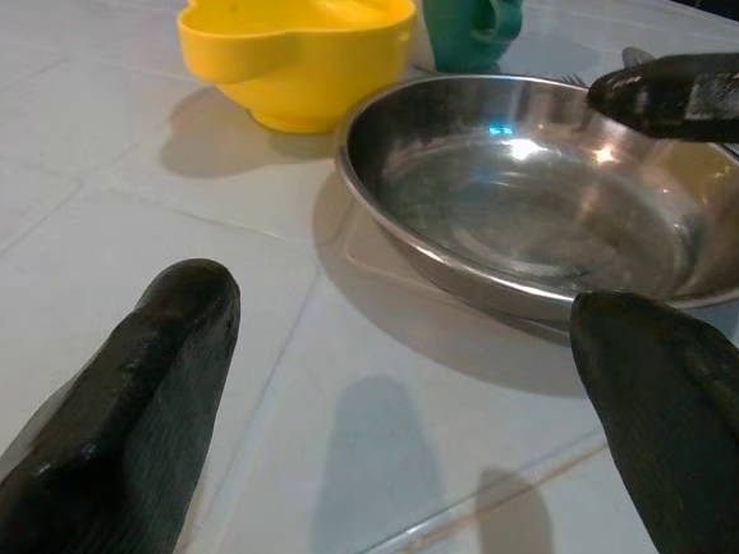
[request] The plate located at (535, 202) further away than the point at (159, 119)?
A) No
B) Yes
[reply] A) No
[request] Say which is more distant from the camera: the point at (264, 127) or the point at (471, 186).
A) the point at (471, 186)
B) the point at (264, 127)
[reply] B) the point at (264, 127)
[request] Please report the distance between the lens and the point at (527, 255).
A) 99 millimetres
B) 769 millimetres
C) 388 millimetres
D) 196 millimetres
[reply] D) 196 millimetres
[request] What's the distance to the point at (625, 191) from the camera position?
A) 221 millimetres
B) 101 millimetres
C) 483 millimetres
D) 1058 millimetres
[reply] A) 221 millimetres
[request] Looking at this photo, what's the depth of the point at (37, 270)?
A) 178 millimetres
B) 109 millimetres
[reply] A) 178 millimetres
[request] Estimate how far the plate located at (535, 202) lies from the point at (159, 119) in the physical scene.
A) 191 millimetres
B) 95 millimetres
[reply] A) 191 millimetres
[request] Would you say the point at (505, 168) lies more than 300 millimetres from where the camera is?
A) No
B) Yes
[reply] A) No
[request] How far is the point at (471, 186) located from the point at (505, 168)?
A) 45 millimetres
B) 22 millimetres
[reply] B) 22 millimetres
